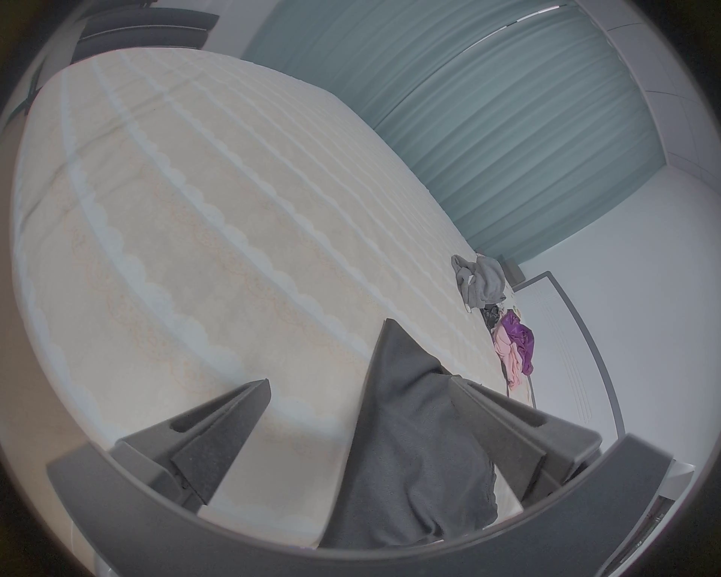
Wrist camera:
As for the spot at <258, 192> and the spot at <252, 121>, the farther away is the spot at <252, 121>.
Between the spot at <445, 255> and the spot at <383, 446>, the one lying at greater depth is the spot at <445, 255>.
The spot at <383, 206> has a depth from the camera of 38.8 centimeters.
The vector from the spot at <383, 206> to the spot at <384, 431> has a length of 38.4 centimeters.
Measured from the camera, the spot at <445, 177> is 130.1 centimeters away.
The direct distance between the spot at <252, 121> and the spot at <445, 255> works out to 57.4 centimeters.
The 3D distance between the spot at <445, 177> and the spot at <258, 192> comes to 155.6 centimeters.
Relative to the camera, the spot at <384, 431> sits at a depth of 13.9 centimeters.
